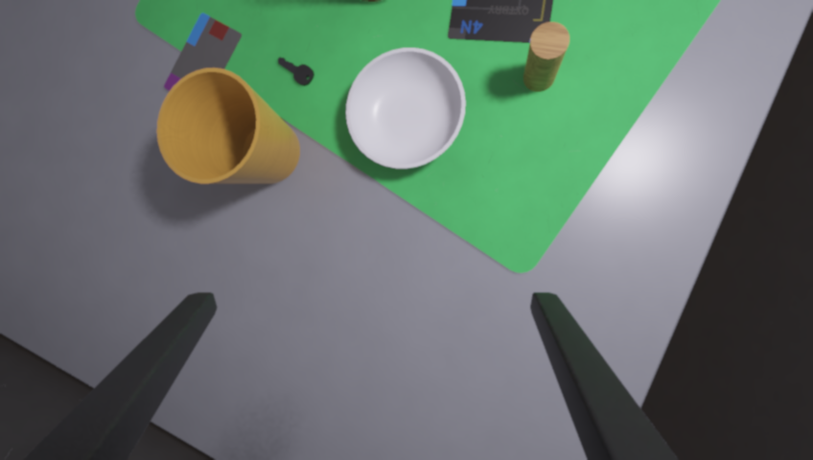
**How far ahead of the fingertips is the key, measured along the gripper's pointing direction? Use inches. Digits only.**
12.8

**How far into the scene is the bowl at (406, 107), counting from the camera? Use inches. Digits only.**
14.5

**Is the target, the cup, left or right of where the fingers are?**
left

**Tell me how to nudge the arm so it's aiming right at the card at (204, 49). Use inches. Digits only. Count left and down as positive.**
(+7.7, -1.3)

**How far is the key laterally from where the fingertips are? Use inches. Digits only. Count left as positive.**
+3.8

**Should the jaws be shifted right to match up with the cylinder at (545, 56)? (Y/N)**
Y

